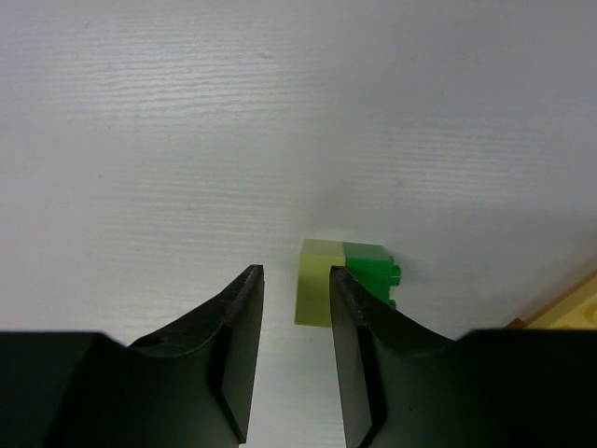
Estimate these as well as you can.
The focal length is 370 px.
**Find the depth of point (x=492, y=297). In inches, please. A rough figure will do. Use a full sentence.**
In camera coordinates, point (x=492, y=297) has a depth of 7 in.

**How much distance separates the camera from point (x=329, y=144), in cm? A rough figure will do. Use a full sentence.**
Looking through the camera, point (x=329, y=144) is about 17 cm away.

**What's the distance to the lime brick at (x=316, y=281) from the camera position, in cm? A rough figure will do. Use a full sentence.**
The lime brick at (x=316, y=281) lies at roughly 15 cm from the camera.

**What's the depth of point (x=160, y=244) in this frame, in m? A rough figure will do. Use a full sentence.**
From where the picture was taken, point (x=160, y=244) is about 0.19 m away.

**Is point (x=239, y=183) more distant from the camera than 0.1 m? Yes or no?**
Yes.

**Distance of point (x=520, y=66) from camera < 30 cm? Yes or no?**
Yes.

